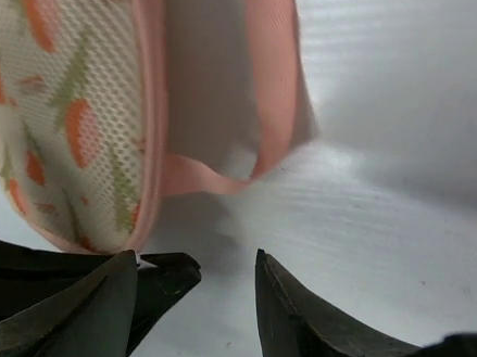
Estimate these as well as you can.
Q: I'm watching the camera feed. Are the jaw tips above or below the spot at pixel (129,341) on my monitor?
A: above
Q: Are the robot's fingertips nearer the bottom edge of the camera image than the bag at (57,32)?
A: yes
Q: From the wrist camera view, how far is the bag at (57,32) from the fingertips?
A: 4.3 in
